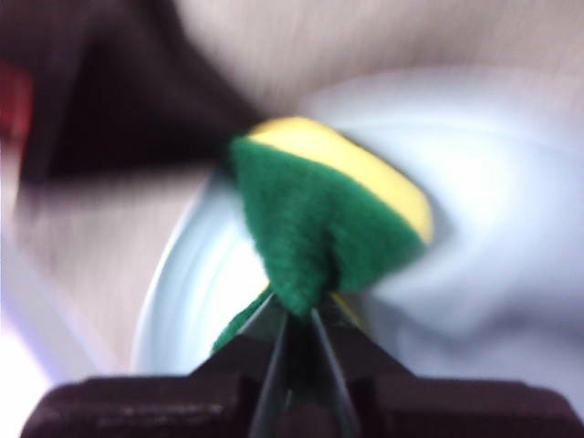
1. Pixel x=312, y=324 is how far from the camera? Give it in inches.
4.3 inches.
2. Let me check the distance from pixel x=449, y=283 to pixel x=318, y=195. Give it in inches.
4.3 inches.
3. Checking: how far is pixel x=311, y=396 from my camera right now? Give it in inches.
4.3 inches.
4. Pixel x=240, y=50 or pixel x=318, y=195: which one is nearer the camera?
Pixel x=318, y=195.
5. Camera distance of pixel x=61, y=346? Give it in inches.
12.0 inches.
